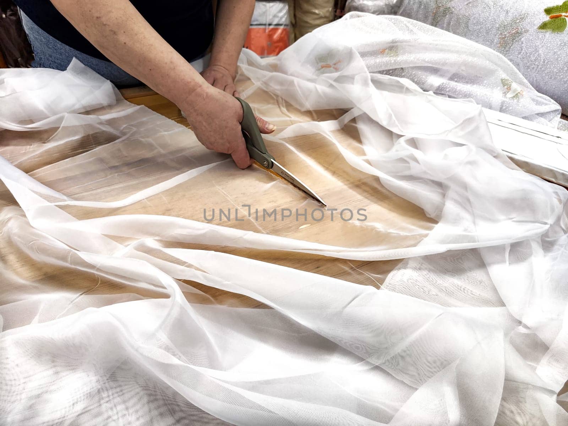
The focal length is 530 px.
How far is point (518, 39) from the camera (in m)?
0.933
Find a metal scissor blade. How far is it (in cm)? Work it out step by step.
Pixel: (295, 181)
Opposite edges: (272, 162), (326, 206)
Apparent size = sqrt((326 - 272)^2 + (206 - 162)^2) = 70 px
Physical size ≈ 9.2 cm
Distance = focal length * physical size / apparent size = 530 * 9.2 / 70 = 69.7 cm
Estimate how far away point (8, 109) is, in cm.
78.8
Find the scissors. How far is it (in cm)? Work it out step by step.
Pixel: (263, 153)
Opposite edges: (236, 99), (323, 206)
Apparent size = sqrt((323 - 236)^2 + (206 - 99)^2) = 138 px
Physical size ≈ 19.1 cm
Distance = focal length * physical size / apparent size = 530 * 19.1 / 138 = 73.4 cm
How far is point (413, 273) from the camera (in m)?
0.589
